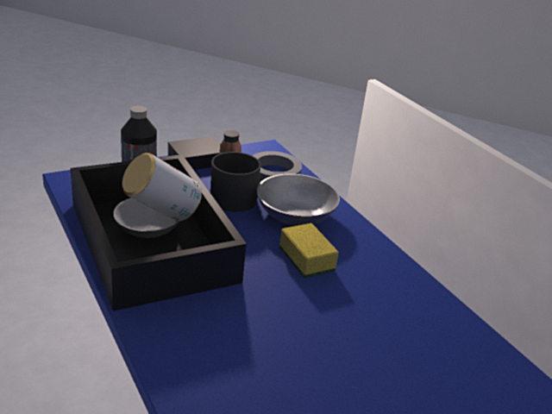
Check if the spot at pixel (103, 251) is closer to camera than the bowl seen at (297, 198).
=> Yes
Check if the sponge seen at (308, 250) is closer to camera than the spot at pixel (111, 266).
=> No
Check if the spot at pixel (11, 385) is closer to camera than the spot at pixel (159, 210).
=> No
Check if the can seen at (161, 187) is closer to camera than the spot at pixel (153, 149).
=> Yes
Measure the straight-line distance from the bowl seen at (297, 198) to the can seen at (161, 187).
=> Around 31.7 cm.
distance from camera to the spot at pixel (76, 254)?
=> Estimated at 103.8 cm.
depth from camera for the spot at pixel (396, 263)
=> I'd say 106.8 cm.
